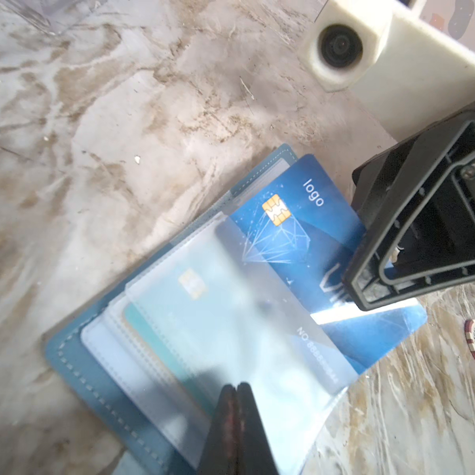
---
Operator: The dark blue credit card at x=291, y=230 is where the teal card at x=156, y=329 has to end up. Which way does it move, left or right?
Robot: right
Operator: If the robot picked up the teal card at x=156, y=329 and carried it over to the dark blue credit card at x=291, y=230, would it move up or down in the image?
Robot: up
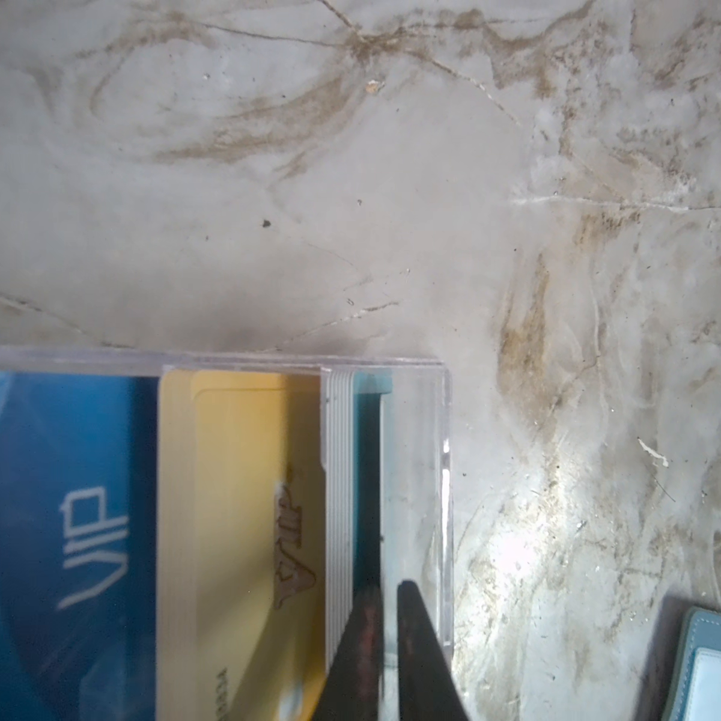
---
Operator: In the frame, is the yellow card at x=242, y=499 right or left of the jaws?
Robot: left
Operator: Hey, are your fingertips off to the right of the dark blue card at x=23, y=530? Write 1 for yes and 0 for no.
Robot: 1
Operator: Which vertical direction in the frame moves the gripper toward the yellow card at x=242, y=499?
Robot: up
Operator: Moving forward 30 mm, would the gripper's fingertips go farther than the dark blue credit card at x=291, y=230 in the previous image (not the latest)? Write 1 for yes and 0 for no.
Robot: 0
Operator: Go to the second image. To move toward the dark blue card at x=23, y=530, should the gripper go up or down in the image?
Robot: up
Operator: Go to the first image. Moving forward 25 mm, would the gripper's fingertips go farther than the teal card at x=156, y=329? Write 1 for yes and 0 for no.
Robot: 1
